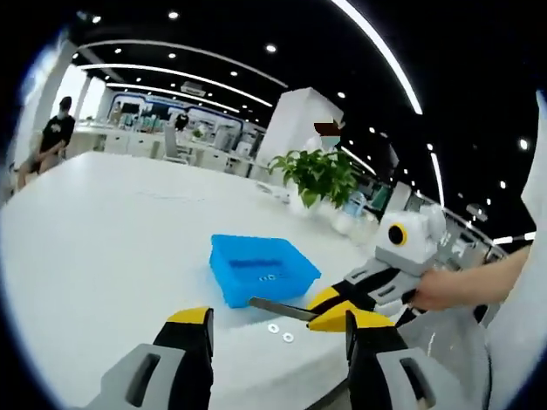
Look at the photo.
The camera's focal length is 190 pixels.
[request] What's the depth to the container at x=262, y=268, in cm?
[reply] 34.4
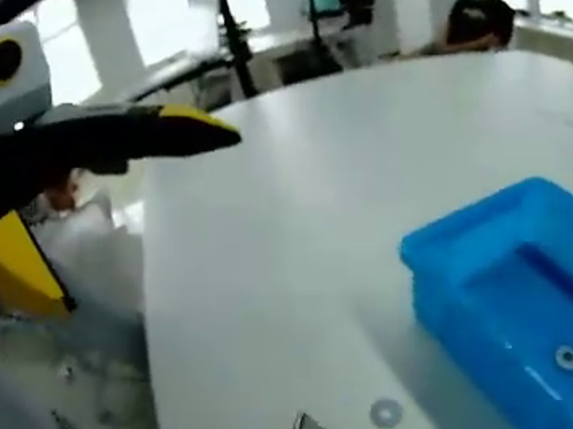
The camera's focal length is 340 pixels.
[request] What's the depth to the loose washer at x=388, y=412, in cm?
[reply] 13.9
